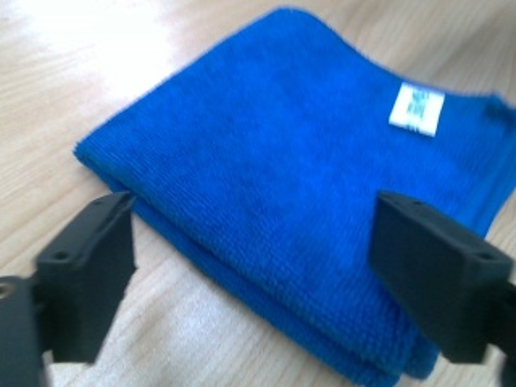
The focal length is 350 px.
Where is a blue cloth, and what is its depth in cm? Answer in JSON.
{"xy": [255, 150], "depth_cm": 14.3}
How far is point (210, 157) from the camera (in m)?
0.140
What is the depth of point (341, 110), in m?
0.167
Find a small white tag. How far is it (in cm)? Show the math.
Location: (415, 116)
Opposite edges: (396, 102), (439, 115)
Size in the image = sqrt((439 - 396)**2 + (115 - 102)**2) = 45 px
Actual size ~ 2.0 cm
Distance from the camera = focal length * actual size / size in the image = 350 * 2.0 / 45 = 15.6 cm
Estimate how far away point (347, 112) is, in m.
0.166
